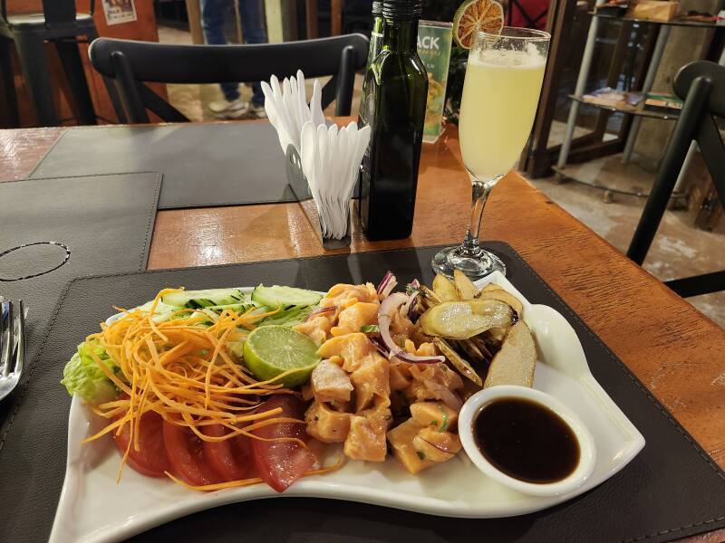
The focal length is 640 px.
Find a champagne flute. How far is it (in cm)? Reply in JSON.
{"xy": [495, 129], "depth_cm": 46.3}
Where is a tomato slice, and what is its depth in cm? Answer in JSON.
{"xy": [282, 452], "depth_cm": 32.3}
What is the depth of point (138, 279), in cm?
45.8
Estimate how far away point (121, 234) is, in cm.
51.2
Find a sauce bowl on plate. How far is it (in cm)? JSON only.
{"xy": [527, 441], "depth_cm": 33.2}
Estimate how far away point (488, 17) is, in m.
0.61
